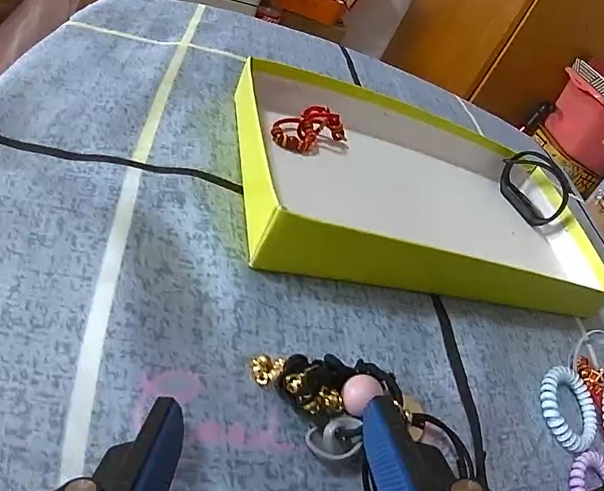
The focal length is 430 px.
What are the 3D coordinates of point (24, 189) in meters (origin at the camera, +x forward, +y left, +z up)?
(0.155, 0.116, 0.027)

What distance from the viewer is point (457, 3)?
123.8 cm

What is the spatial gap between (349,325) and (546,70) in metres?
1.215

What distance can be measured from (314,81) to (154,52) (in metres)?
0.120

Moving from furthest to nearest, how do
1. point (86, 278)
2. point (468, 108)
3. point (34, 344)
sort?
point (468, 108), point (86, 278), point (34, 344)

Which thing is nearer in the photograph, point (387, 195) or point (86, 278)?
point (86, 278)

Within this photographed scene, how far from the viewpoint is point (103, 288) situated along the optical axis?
0.143 metres

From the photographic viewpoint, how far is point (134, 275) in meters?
0.152

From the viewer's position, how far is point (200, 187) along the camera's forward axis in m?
0.198

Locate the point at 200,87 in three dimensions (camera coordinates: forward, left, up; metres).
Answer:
(0.268, 0.066, 0.106)

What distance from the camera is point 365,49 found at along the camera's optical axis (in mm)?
1805

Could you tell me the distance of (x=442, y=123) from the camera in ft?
1.034

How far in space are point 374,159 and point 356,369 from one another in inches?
6.56

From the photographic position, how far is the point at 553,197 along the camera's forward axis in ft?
1.102

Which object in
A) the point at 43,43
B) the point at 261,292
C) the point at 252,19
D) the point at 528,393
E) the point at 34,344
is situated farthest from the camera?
the point at 252,19

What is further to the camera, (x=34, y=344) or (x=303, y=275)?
(x=303, y=275)

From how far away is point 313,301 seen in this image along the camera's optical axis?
0.181 meters

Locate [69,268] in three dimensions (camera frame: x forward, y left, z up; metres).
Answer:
(0.142, 0.085, -0.007)

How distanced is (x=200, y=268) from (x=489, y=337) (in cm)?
15.2

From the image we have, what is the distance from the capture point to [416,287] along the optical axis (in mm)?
205

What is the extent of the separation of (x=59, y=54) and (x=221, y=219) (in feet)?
0.598

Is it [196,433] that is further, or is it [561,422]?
[561,422]

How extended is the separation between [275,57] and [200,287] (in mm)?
261
